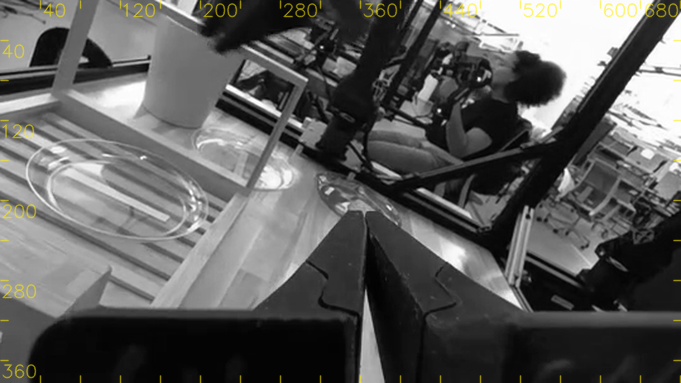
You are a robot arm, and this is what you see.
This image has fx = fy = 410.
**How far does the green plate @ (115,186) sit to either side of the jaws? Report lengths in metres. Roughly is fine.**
0.22 m to the left.

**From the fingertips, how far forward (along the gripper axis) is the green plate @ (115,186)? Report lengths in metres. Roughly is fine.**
About 0.27 m.

